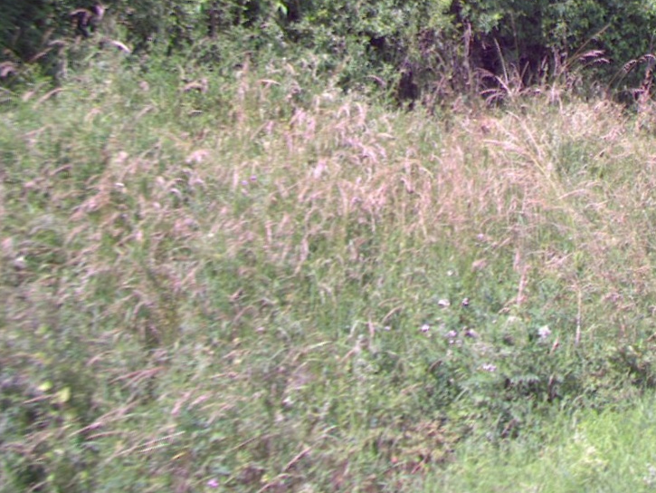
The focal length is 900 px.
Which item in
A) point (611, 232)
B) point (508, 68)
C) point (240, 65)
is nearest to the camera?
point (611, 232)

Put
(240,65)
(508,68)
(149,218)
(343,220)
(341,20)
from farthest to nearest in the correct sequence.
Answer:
(508,68)
(341,20)
(240,65)
(343,220)
(149,218)

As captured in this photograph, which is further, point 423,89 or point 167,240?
point 423,89

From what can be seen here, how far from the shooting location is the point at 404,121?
6.88 meters

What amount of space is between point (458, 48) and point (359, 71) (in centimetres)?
105

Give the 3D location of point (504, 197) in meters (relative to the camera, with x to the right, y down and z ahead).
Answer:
(1.18, -0.31, 5.94)

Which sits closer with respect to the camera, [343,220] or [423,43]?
[343,220]

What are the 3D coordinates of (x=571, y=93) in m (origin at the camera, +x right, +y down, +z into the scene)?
(2.51, -1.50, 8.95)

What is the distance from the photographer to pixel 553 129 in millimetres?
7317

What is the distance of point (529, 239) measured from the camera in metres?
6.07

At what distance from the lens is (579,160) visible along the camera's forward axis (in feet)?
23.6

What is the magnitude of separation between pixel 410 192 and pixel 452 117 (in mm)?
2242

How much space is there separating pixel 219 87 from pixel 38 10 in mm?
1276

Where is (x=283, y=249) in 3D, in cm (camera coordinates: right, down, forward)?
(-23, 1, 519)

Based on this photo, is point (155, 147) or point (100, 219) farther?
point (155, 147)

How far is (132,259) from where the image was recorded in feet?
15.6

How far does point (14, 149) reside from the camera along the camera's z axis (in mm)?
5199

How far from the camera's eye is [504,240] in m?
5.63

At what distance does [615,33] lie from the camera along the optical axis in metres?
8.98

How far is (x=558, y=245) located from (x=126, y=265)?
8.81 ft

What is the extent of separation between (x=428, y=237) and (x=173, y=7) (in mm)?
2976

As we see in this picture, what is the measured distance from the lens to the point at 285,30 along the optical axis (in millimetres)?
7578

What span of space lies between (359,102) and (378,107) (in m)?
0.34
